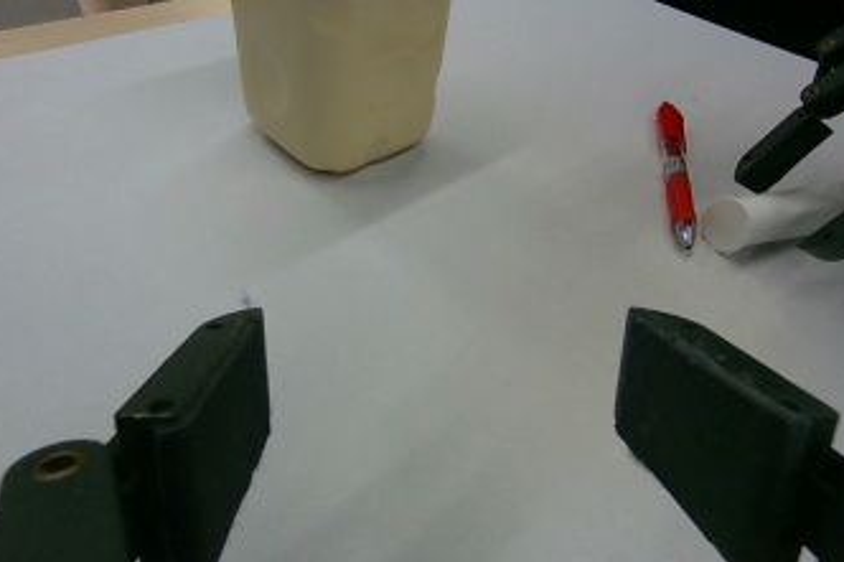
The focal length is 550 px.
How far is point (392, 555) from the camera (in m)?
0.165
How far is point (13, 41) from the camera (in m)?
0.399
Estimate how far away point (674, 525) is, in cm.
17.9
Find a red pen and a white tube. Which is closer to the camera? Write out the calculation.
Red pen: pixel (669, 120), depth ≈ 34.6 cm
White tube: pixel (746, 222), depth ≈ 25.9 cm
Depths: 25.9 < 34.6
Answer: white tube
